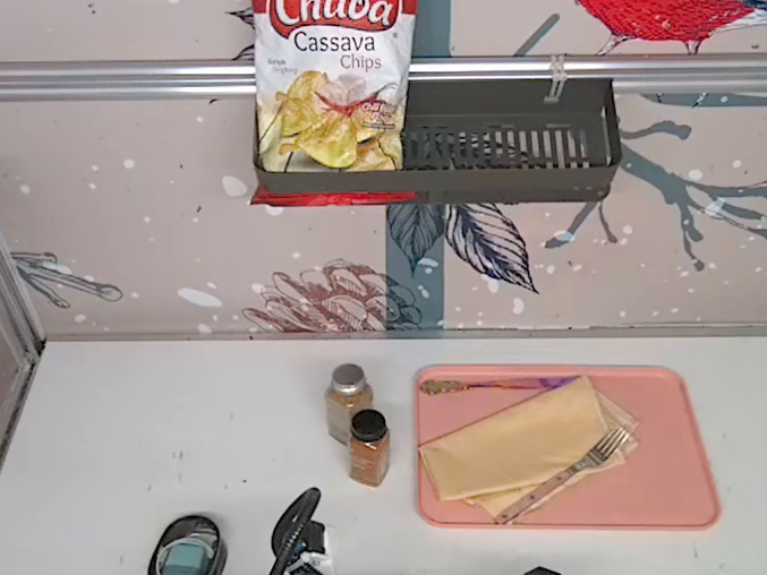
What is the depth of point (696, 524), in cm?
101.8
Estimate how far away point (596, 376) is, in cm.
116.9
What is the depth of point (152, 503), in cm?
106.0
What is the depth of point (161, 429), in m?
1.12
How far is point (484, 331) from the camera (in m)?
1.26
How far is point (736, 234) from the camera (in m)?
1.15
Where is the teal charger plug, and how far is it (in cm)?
(184, 565), 95.7 cm
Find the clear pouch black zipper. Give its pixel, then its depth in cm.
(187, 559), 96.9 cm
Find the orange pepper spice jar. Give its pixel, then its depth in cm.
(371, 446), 100.2 cm
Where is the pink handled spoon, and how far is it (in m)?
(442, 387), 1.160 m
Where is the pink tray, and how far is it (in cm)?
(500, 445), 109.2 cm
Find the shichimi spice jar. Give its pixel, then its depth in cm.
(350, 394), 103.7 cm
